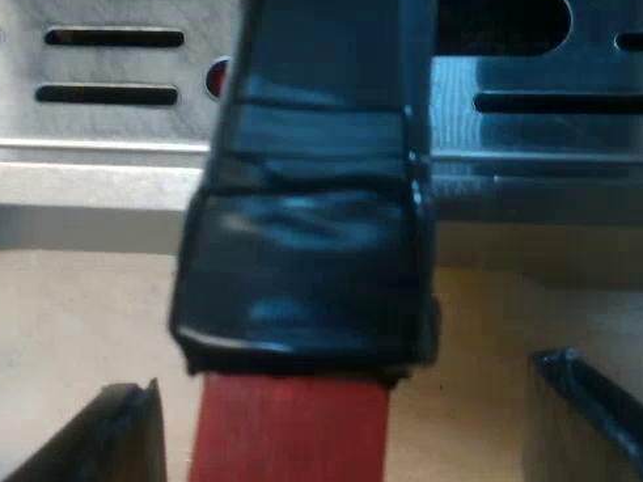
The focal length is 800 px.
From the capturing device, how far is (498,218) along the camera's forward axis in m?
0.195

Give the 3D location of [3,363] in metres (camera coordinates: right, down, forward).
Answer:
(-0.099, 0.038, 0.251)

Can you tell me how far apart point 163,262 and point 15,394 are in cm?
6.0

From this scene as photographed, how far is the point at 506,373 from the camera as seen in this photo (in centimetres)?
23.5

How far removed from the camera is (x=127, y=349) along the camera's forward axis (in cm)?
24.8

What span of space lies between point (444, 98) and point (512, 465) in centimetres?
10.7

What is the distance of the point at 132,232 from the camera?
21.8 cm

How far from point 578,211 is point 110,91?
120 millimetres

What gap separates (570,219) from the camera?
7.60 inches

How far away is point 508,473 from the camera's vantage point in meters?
0.229

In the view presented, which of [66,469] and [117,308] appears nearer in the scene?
[66,469]

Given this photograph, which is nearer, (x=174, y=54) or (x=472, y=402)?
(x=174, y=54)

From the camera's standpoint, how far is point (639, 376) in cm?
23.1

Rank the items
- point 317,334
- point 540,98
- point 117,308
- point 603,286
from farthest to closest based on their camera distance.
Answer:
point 117,308
point 603,286
point 540,98
point 317,334

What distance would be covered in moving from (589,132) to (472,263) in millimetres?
48

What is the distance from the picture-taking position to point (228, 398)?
8.2 cm

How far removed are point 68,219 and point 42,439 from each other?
0.075 metres

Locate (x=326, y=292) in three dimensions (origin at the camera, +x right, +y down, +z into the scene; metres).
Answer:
(0.001, 0.005, 0.082)

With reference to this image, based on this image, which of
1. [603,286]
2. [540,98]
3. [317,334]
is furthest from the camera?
[603,286]

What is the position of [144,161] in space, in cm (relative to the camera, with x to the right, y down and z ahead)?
(-4.4, -2.0, 20.2)

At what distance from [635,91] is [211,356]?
0.482ft

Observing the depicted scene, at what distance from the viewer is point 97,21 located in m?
0.210

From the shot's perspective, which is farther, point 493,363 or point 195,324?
point 493,363
